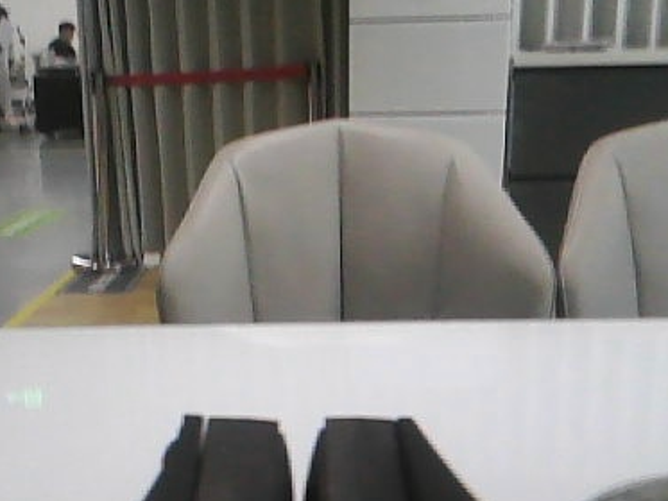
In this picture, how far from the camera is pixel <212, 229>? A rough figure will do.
108 cm

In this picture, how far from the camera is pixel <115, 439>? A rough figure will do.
63 cm

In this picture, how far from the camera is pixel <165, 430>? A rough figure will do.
64 cm

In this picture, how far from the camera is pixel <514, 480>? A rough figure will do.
57 cm

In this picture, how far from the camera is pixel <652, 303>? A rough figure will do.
116 cm

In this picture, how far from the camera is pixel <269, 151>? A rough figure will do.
116 cm

